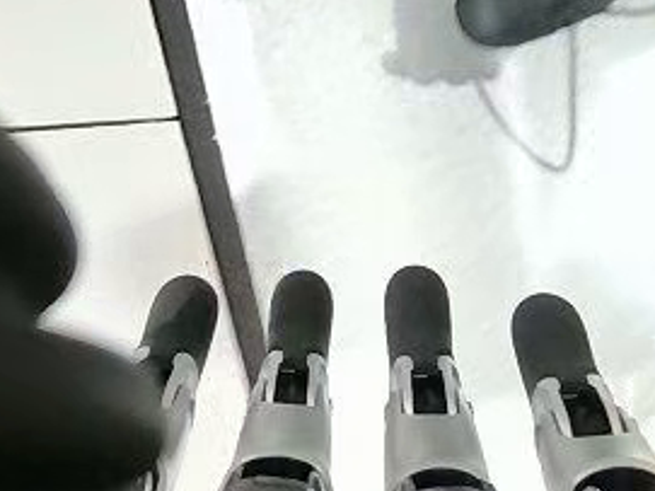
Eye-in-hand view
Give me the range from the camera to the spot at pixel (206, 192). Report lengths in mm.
It's roughly 609 millimeters from the lens.

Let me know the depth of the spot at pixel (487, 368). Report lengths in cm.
58.6 centimeters or so.

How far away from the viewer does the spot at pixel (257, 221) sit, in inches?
Its depth is about 25.2 inches.

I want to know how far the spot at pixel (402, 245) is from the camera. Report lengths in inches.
Estimated at 23.5 inches.

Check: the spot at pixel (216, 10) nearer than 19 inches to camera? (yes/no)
no

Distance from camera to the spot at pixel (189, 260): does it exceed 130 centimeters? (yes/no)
no

